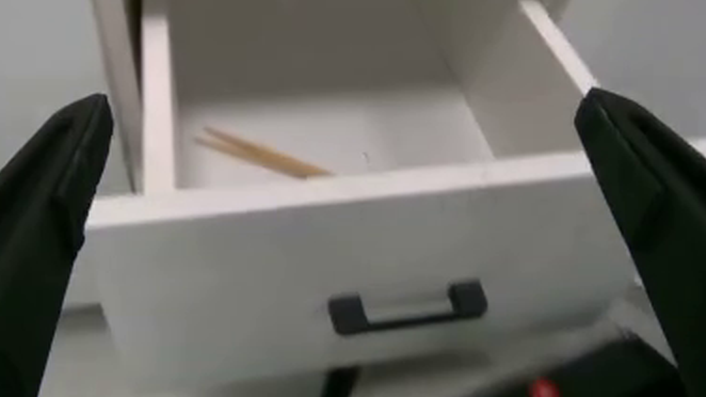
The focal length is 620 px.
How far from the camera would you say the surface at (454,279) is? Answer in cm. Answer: about 41.4 centimeters
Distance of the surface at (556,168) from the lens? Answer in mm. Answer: about 354 millimeters
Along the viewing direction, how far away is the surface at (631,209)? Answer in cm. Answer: about 11.3 centimeters
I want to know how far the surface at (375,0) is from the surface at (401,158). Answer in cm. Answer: about 22.1 centimeters
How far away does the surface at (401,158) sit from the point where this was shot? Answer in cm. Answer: about 56.7 centimeters
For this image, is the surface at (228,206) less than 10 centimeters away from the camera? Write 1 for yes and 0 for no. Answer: 0
